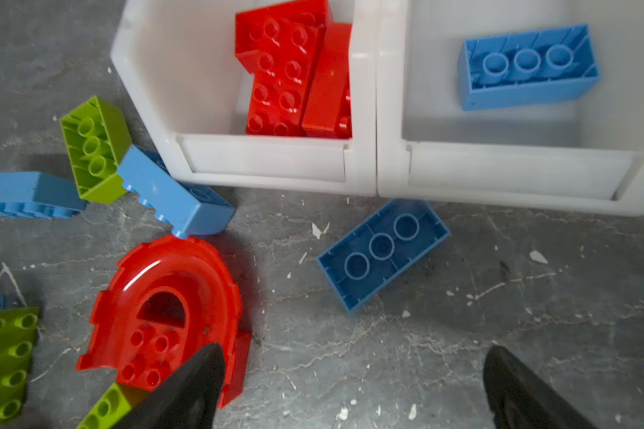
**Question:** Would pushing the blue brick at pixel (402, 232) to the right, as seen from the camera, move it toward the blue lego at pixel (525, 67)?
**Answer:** yes

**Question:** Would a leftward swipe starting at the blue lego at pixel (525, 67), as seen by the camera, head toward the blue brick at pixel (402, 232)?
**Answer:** yes

